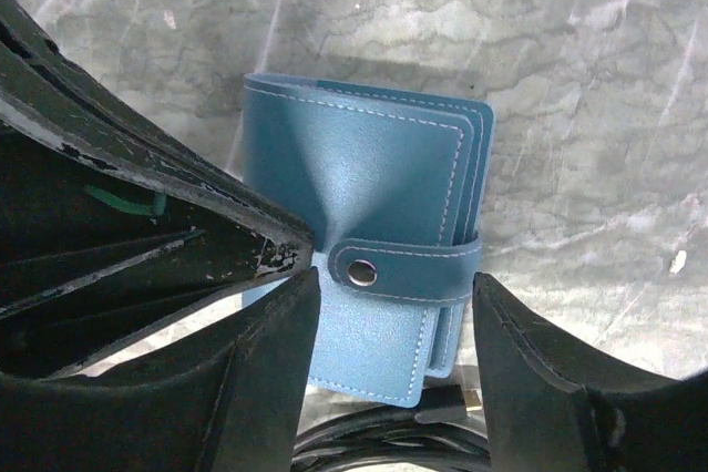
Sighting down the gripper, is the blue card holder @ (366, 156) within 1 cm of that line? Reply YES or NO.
NO

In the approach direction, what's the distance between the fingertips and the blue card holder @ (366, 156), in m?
0.026

